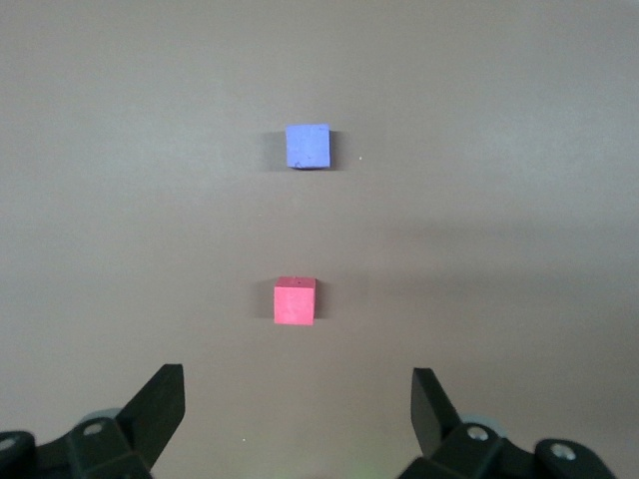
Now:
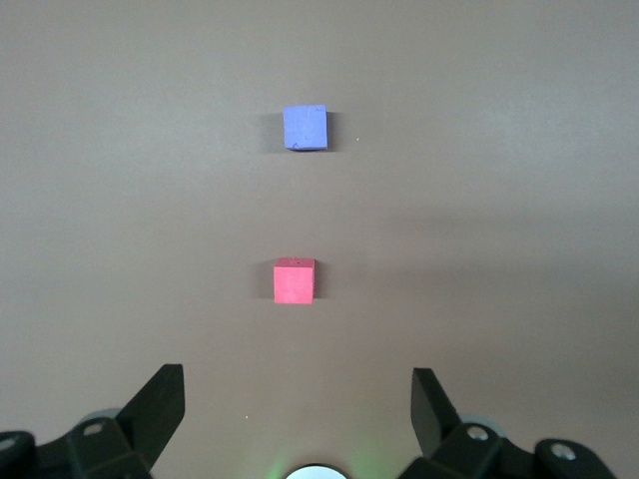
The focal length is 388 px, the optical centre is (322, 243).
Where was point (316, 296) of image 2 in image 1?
[316, 317]
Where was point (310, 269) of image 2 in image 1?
[310, 290]
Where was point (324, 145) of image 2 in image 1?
[327, 164]
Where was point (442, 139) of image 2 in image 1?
[446, 159]
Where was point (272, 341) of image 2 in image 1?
[271, 362]
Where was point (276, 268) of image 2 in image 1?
[276, 288]
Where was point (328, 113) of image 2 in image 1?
[331, 132]
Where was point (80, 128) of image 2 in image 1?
[80, 144]
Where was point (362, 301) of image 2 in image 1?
[364, 322]
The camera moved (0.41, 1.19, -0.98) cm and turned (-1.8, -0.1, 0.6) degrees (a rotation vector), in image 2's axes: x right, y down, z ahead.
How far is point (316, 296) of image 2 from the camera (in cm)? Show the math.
Same point in image 1: (316, 317)
Lens distortion: small
Corrected for the turn = (316, 317) rotated by (1.8, 0.1, -0.6) degrees = (317, 304)
Parallax in y = 304 − 296 = 8 px, too small to triangulate
Depth ≈ 66.5 cm
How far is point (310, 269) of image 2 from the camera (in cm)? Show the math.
Same point in image 1: (310, 290)
Lens distortion: small
Corrected for the turn = (310, 290) rotated by (1.8, 0.1, -0.6) degrees = (311, 278)
Parallax in y = 278 − 269 = 9 px, too small to triangulate
Depth ≈ 59.8 cm
